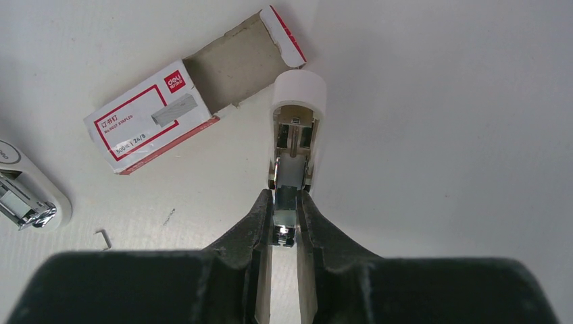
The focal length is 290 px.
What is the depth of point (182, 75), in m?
0.160
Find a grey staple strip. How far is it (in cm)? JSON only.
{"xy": [182, 106], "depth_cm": 16.1}
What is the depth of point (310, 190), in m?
0.178
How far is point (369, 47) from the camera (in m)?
0.169
